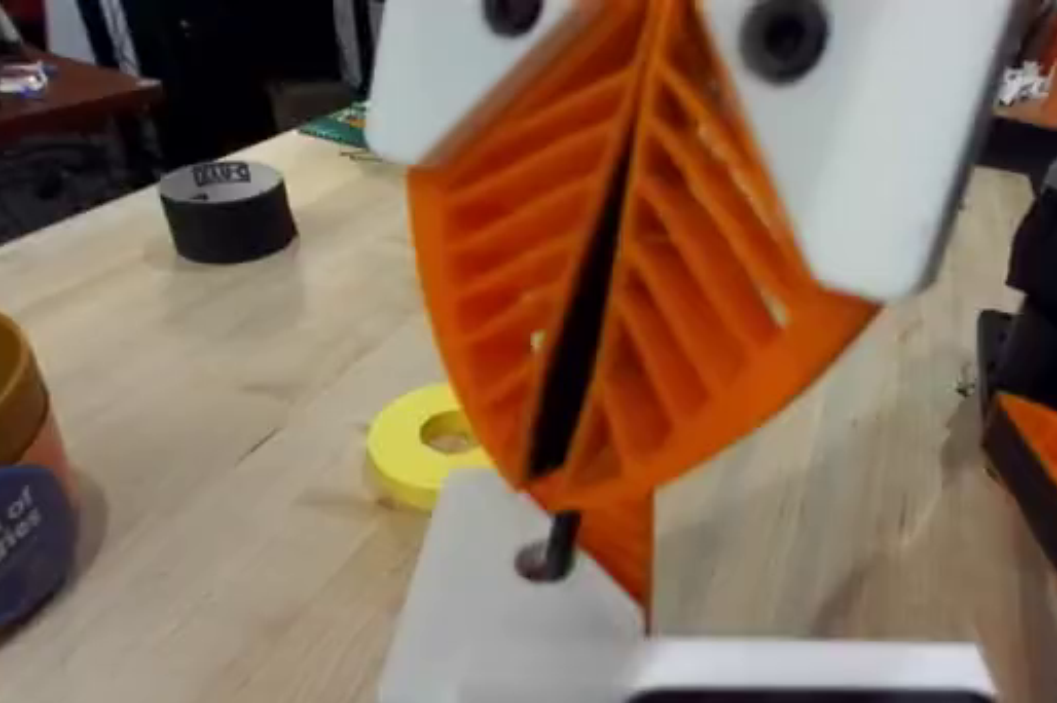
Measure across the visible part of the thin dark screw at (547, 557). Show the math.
True size ≈ 1.2 cm
Opposite edges: (526, 579), (579, 526)
Size in the image = √((579 - 526)² + (579 - 526)²) = 75 px
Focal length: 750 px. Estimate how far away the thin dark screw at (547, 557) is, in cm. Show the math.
Distance from the camera = focal length × true size / size in the image = 750 × 1.2 / 75 = 12.0 cm
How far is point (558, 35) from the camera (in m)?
0.097
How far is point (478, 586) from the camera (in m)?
0.121
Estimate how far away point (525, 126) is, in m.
0.105
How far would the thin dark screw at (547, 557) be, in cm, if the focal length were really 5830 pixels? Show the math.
Distance from the camera = focal length × true size / size in the image = 5830 × 1.2 / 75 = 93.3 cm
